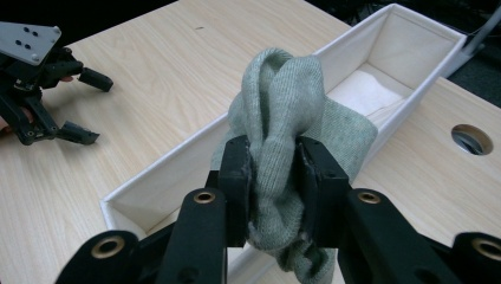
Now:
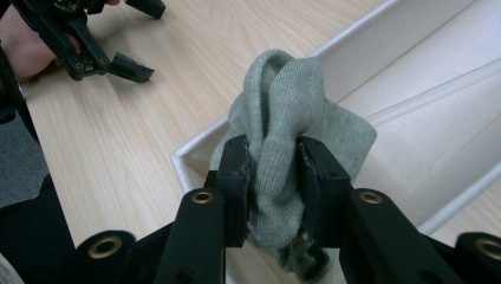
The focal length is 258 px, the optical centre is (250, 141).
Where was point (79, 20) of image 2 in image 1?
[35, 97]
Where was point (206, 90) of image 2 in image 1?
[144, 150]
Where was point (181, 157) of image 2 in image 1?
[107, 202]
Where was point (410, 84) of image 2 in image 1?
hidden
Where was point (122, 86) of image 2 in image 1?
[69, 149]
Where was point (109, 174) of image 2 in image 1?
[49, 227]
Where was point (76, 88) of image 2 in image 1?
[24, 151]
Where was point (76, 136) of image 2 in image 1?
[19, 194]
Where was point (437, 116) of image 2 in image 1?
hidden
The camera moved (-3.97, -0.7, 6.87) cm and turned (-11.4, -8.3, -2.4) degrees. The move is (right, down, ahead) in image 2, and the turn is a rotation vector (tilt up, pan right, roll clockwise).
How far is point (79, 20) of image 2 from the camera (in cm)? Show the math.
In image 1: (35, 97)
Lens distortion: small
Without the rotation = (35, 97) rotated by (11.4, 8.3, 2.4) degrees = (85, 41)
Parallax in y = 41 - 20 = 21 px
Pixels from centre = 41 - 141 = -100 px
Depth = (focal length × move down - pixels from centre × move ahead) / parallax = (258 × (-0.7) - (-100) × 6.87) / 21 = (-180.6 - (-687)) / 21 = 506.4 / 21 = 24.1 cm
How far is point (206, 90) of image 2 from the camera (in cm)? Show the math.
In image 1: (144, 150)
Lens distortion: small
Without the rotation = (144, 150) rotated by (11.4, 8.3, 2.4) degrees = (185, 95)
Parallax in x = 185 - 206 = -21 px
Pixels from centre = 185 - 250 = -65 px
Depth = (focal length × move right - pixels from centre × move ahead) / parallax = (258 × (-3.97) - (-65) × 6.87) / (-21) = (-1024.26 - (-446.55)) / (-21) = -577.71 / (-21) = 27.5 cm
